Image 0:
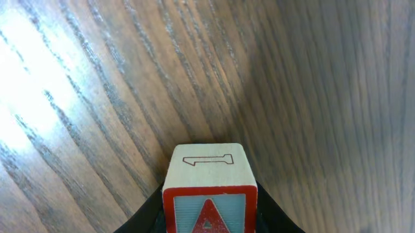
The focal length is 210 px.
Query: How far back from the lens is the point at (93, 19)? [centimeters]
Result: 7.1 cm.
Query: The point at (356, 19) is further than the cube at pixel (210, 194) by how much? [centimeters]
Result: 2.9 cm.
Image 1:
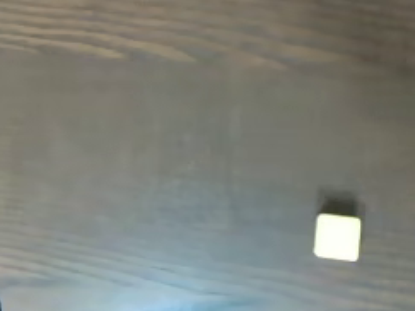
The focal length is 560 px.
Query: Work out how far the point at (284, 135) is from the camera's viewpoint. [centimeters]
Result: 44.1 cm.
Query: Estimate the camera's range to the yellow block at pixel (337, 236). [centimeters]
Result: 39.6 cm.
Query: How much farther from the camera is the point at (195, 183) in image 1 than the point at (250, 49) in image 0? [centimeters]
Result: 35.7 cm.
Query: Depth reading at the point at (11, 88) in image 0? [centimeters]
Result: 7.1 cm.
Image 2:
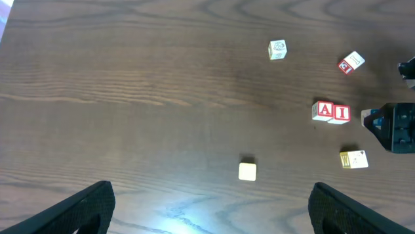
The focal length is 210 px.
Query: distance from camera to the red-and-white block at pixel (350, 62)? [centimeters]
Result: 42.3 cm.
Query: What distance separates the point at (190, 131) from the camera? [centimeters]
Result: 45.0 cm.
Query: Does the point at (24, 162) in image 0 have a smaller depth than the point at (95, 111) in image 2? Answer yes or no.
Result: Yes.
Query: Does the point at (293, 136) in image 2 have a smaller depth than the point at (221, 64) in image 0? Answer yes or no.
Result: No.
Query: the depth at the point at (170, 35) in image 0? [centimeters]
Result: 7.9 cm.
